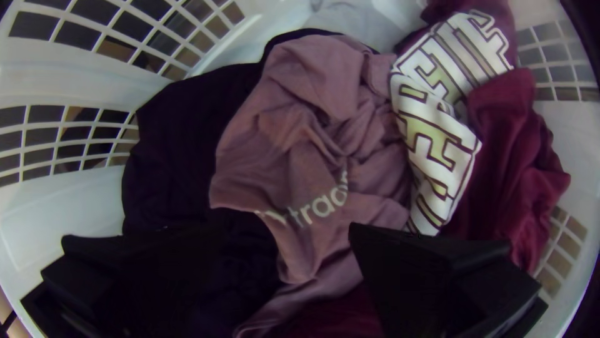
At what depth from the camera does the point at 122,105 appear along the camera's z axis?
0.500 ft

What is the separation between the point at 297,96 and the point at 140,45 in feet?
0.432

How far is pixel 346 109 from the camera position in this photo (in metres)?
0.138

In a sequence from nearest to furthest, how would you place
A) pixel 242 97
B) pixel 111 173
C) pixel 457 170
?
pixel 457 170
pixel 242 97
pixel 111 173

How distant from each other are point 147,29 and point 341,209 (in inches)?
7.96

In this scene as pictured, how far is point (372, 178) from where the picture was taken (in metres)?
0.162

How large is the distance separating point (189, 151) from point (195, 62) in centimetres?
9.1

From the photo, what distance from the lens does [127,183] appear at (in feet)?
0.675

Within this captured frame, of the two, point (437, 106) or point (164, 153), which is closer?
point (437, 106)

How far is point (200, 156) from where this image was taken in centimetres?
18.8

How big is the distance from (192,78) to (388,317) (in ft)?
0.740

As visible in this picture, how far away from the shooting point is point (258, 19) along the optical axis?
0.184 metres

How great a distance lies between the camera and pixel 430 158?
13.2 centimetres

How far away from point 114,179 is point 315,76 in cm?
25.3

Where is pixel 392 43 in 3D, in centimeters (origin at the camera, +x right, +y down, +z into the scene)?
(12.2, -14.7, 19.1)

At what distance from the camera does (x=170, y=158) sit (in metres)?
0.192

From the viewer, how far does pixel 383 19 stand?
7.09 inches

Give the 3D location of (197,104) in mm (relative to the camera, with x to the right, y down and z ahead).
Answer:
(-80, -63, 178)

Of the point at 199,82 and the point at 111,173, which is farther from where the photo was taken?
the point at 111,173

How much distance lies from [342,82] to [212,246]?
124mm

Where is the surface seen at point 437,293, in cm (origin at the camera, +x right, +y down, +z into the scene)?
(4.2, 3.4, 4.2)

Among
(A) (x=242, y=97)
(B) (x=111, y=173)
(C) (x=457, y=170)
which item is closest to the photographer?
(C) (x=457, y=170)

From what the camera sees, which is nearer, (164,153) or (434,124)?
(434,124)
